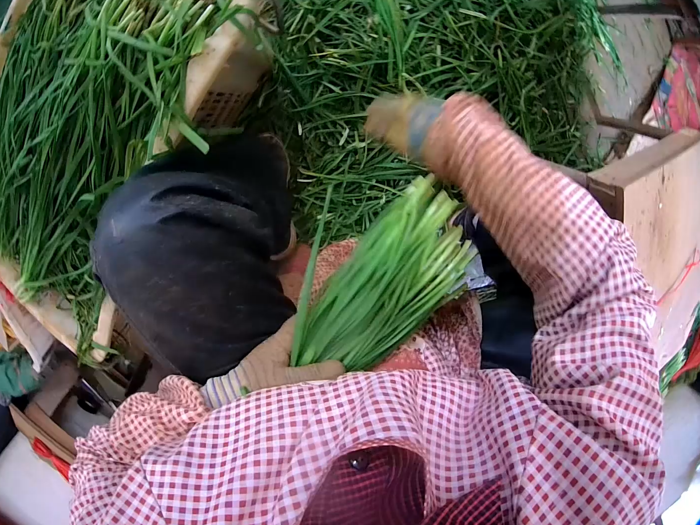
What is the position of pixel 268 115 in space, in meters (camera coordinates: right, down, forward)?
(-0.159, -0.294, 0.546)

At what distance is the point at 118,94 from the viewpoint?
0.762 feet

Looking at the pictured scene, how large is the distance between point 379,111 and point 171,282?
26.4cm

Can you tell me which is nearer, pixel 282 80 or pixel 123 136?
pixel 123 136

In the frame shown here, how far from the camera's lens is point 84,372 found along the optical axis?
72.1 centimetres

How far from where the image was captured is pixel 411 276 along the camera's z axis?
11.62 inches

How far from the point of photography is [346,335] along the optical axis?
0.275m

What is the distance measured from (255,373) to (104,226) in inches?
7.06

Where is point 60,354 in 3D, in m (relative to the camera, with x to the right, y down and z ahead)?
(-1.021, 0.361, 0.682)

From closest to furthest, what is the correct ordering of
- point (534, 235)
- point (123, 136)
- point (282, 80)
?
point (534, 235) < point (123, 136) < point (282, 80)

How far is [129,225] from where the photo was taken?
174 millimetres

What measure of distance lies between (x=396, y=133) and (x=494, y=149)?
103 millimetres

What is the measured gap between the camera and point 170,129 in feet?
0.788

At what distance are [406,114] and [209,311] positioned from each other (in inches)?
10.26

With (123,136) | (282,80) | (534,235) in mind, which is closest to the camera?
(534,235)

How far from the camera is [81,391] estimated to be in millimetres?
714

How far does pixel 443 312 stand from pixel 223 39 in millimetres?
424

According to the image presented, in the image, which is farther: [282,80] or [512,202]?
[282,80]

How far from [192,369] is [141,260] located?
125 millimetres

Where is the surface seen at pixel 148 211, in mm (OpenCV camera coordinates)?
(-142, -35, 180)

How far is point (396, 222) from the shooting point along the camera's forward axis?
28.3 centimetres

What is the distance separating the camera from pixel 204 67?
22.0 cm
